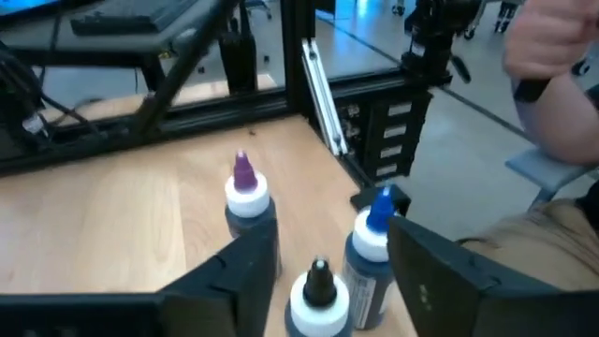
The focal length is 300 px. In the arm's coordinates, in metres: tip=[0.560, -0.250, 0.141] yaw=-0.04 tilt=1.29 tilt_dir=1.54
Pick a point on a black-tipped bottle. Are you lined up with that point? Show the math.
Black-tipped bottle: pixel (317, 292)
Where the gripper would land if lowered vertically: (327, 264)
Error right in the picture: about -0.004 m
Error up in the picture: about -0.005 m
Picture right, in the arm's axes = (cos(yaw), sin(yaw)) = (cos(-0.04), sin(-0.04)) = (0.999, -0.040)
Picture up, in the arm's axes = (-sin(yaw), cos(yaw)) = (0.040, 0.999)
Move = error right * picture right + error up * picture up = -0.004 * (0.999, -0.040) + (-0.005) * (0.040, 0.999) = (-0.004, -0.005) m
Target = tip + move = (0.560, -0.250) + (-0.004, -0.005) = (0.556, -0.255) m
Length of the move = sqrt((-0.004)^2 + (-0.005)^2) = 0.006 m
Lined up (within 0.02 m)? 0.006 < 0.02, so yes
